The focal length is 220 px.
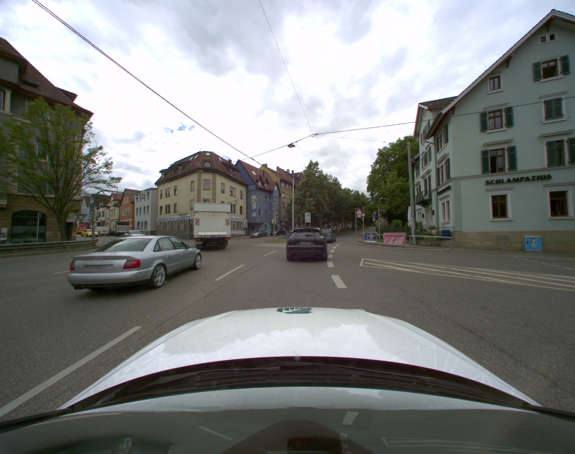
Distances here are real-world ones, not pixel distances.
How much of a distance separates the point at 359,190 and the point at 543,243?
162 ft

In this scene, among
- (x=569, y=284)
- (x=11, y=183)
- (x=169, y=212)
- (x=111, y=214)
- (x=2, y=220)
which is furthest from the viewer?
(x=111, y=214)

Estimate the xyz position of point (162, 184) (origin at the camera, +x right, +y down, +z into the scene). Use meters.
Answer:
(-25.45, -8.04, 42.57)

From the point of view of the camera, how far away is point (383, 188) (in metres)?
39.7

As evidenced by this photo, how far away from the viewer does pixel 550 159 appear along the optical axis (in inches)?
598

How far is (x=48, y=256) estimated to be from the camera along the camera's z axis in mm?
12940

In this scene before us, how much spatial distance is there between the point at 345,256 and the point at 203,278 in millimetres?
7848

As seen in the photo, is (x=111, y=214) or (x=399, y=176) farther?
(x=111, y=214)

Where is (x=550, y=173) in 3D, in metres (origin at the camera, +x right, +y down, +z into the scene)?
(18.25, -3.66, 15.19)

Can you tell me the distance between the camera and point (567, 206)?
48.7 feet

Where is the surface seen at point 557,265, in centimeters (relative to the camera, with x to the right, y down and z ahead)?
(1178, 176, 954)

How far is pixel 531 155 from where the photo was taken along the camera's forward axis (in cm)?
1563

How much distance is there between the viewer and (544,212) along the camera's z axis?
15.2 meters

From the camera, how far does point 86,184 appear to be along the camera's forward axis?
18801 millimetres

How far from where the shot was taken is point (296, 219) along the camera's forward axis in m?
35.3

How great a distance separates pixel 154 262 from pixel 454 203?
20928 mm

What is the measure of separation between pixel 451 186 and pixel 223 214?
18.8m

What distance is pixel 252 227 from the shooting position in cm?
4976

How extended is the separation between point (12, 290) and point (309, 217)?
100.0ft

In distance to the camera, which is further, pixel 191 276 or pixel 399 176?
pixel 399 176

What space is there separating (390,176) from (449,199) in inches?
776

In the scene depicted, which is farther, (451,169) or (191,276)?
(451,169)

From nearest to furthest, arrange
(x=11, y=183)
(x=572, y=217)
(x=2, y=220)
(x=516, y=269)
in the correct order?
(x=516, y=269) < (x=572, y=217) < (x=11, y=183) < (x=2, y=220)
